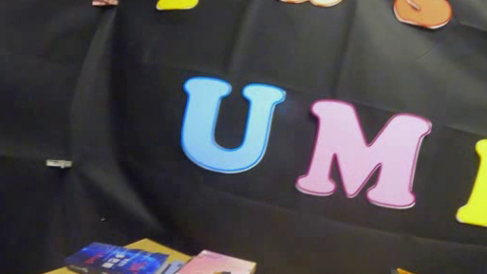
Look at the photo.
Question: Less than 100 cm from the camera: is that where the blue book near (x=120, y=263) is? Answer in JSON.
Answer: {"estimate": true}

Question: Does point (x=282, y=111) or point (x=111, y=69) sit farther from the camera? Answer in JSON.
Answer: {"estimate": "point (x=111, y=69)"}

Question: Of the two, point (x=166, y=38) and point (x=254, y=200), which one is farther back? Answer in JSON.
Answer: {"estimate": "point (x=166, y=38)"}

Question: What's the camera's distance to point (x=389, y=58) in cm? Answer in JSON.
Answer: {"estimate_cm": 81.2}

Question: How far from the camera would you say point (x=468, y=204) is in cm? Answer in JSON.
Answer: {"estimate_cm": 71.5}

